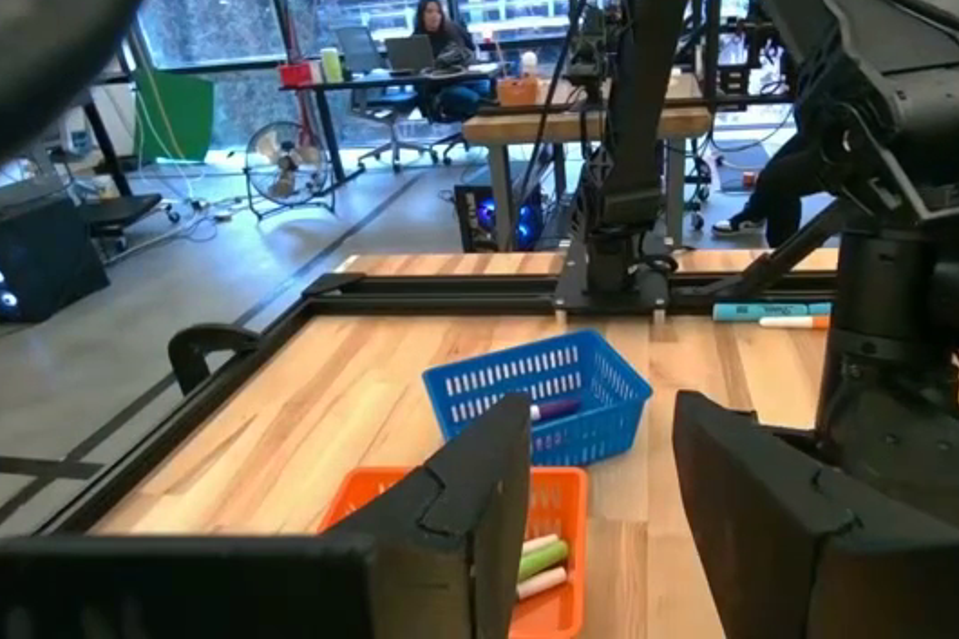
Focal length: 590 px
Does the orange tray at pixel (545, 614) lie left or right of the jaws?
left
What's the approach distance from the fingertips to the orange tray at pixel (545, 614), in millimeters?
162
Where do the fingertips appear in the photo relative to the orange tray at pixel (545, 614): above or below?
above
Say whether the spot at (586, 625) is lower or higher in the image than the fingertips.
lower
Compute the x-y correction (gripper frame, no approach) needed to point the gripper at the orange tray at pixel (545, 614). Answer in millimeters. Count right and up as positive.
(-15, -219)
